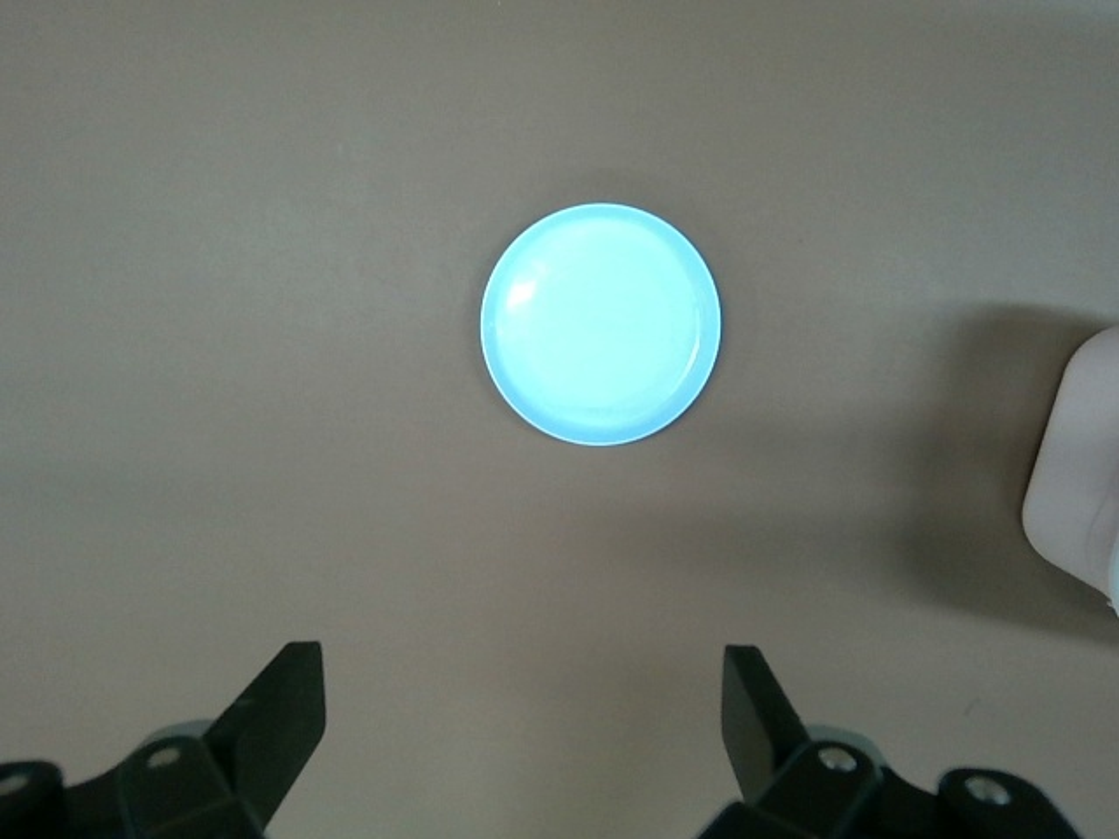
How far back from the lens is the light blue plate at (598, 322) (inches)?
around 21.1 in
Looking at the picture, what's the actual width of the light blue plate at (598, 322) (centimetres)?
around 18.6 cm
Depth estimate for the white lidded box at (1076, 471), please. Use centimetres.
around 48.4 cm
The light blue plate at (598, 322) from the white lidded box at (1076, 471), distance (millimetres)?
around 364 mm
